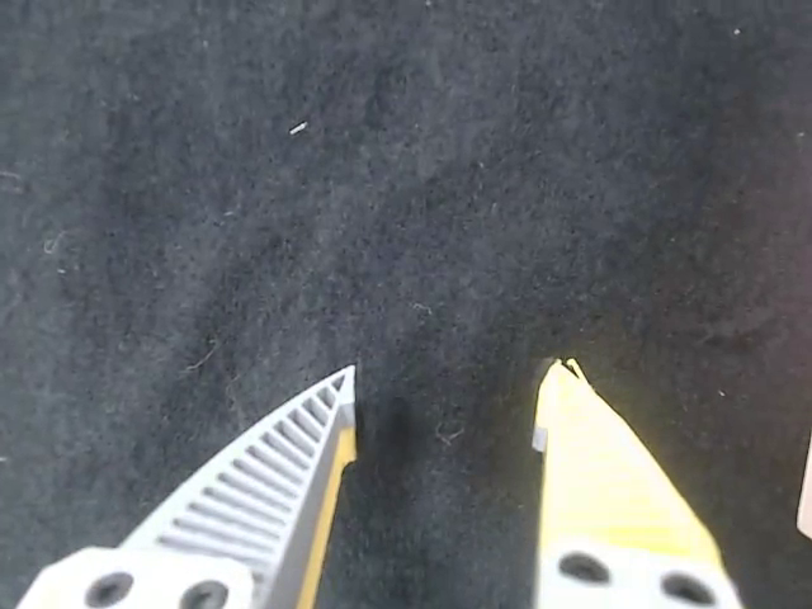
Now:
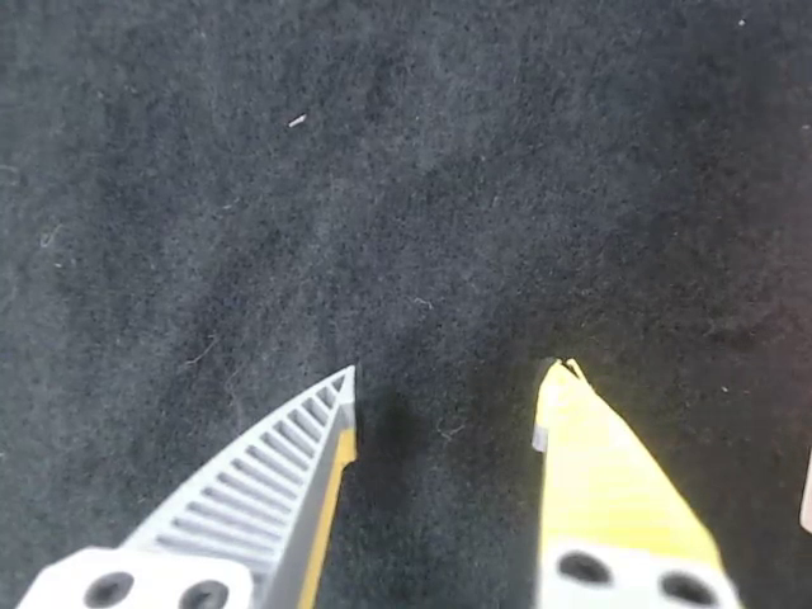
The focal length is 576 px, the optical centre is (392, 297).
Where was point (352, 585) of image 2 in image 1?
[352, 589]
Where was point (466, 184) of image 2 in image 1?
[465, 191]
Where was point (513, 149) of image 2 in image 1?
[511, 156]
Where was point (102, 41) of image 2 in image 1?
[105, 50]
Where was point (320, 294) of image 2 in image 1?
[320, 300]
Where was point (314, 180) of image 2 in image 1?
[314, 187]
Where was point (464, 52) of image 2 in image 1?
[463, 61]
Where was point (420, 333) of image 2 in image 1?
[420, 338]
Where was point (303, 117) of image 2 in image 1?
[304, 124]
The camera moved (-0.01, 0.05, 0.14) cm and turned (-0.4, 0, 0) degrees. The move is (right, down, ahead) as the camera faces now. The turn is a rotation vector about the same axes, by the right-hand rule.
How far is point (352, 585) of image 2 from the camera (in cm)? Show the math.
In image 1: (352, 589)
Lens distortion: small
Without the rotation = (352, 589) rotated by (0.4, 0, 0) degrees = (352, 584)
Parallax in y = 584 - 585 = -1 px, too small to triangulate
Estimated depth ≈ 13.7 cm
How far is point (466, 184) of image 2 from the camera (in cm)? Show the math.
In image 1: (465, 191)
Lens distortion: small
Without the rotation = (465, 191) rotated by (0.4, 0, 0) degrees = (465, 187)
Parallax in y = 187 - 184 = 3 px, too small to triangulate
Estimated depth ≈ 13.4 cm
